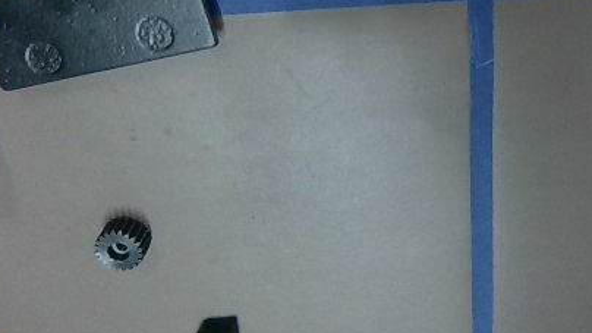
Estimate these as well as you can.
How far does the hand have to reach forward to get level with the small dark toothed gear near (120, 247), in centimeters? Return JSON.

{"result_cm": 14.0}

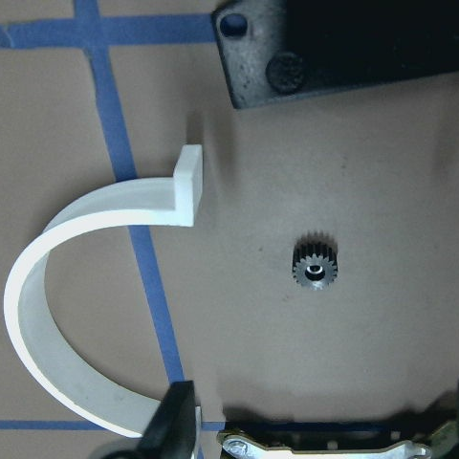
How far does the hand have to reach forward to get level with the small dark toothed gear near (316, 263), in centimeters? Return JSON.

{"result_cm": 4.8}

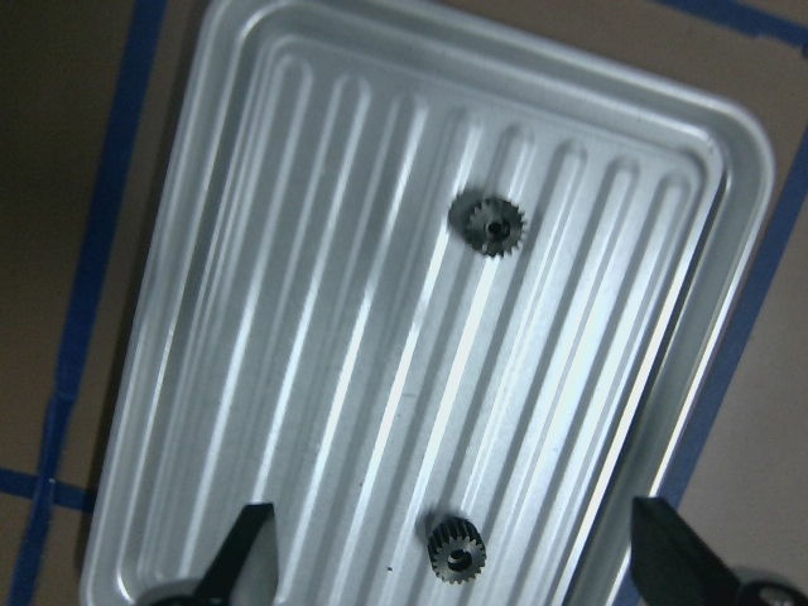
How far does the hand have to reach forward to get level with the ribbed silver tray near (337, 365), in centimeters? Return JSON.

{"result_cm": 6.2}

